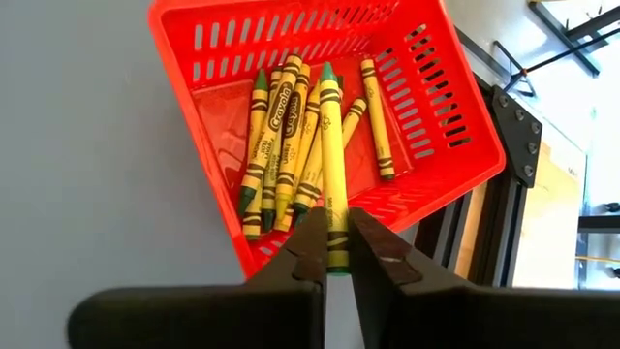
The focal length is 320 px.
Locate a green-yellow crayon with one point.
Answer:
(331, 165)

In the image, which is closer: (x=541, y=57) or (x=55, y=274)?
(x=55, y=274)

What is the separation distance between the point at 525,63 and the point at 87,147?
2334 millimetres

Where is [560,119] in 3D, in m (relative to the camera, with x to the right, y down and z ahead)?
(1.548, -0.324, 1.919)

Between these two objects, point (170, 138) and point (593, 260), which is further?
point (593, 260)

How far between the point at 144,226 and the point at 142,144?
3.9 centimetres

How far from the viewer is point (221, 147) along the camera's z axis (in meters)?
0.17

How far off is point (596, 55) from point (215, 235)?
3.03 meters

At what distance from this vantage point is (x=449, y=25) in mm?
176

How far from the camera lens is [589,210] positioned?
187.4 cm

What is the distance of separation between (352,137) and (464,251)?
11.3cm

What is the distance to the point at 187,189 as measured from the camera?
0.16 metres

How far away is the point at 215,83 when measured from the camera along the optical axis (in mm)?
166

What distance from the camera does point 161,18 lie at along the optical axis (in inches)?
4.32

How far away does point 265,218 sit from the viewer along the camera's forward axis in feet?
0.53

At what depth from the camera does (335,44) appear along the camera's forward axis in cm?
18.8

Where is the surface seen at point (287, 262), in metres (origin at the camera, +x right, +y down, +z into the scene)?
(-0.005, 0.020, 0.069)

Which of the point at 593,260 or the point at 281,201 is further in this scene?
the point at 593,260
